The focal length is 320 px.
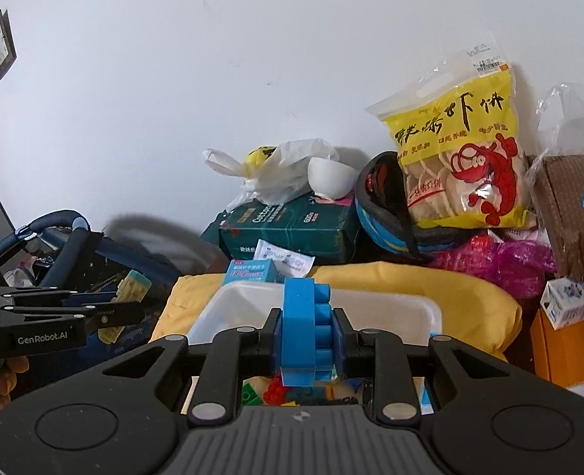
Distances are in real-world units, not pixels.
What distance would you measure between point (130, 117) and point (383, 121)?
26.90 inches

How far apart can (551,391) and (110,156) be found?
1.12 meters

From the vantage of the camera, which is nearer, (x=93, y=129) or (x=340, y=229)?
(x=340, y=229)

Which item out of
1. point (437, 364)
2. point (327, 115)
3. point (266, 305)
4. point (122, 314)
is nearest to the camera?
point (437, 364)

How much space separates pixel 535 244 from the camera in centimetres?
39.4

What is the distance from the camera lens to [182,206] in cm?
95.8

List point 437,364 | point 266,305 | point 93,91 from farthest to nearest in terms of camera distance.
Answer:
point 93,91 → point 266,305 → point 437,364

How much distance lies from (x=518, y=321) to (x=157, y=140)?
90.8 centimetres

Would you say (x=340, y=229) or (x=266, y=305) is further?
(x=340, y=229)

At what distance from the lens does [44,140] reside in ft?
3.23

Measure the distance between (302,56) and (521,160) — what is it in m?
0.44

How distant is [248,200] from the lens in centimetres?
67.6

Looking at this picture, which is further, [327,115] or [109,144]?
[109,144]

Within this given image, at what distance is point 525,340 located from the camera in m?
0.38

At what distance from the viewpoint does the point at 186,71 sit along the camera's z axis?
2.197ft

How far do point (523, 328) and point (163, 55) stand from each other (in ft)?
3.02

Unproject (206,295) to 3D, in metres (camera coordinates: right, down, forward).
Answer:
(-0.157, 0.107, 0.579)

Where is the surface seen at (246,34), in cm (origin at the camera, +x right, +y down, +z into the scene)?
(-9.9, -41.7, 57.3)

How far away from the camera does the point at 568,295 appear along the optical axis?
266mm

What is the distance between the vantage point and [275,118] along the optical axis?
26.74 inches

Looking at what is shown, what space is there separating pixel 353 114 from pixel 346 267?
0.31 meters

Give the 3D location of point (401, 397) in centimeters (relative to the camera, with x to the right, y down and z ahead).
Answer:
(2.3, 3.4, 6.0)

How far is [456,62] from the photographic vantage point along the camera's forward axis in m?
0.44
